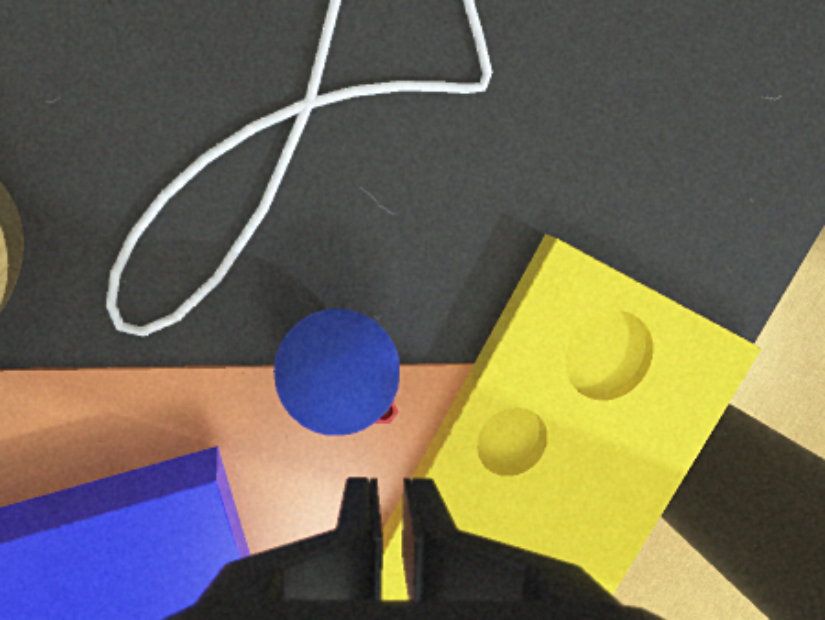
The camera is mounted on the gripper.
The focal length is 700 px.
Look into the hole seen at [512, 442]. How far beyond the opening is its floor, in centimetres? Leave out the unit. 0.7
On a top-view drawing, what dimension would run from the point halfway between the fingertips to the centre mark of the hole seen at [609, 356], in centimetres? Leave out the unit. 10.8
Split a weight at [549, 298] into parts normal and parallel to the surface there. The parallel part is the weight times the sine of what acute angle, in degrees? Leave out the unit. 0
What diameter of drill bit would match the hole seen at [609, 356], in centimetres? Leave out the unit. 3.7
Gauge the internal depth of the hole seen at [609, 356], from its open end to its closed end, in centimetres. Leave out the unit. 0.6
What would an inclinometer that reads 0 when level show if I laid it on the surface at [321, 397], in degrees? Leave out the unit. 22
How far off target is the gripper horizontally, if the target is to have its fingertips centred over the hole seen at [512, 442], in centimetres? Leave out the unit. 7.9
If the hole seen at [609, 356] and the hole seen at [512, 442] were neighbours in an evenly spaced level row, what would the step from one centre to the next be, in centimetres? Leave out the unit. 5.0
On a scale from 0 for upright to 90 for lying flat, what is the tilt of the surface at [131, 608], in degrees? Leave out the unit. 90
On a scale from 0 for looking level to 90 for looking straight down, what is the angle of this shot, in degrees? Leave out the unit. 68
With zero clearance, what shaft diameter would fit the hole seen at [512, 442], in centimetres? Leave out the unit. 2.9
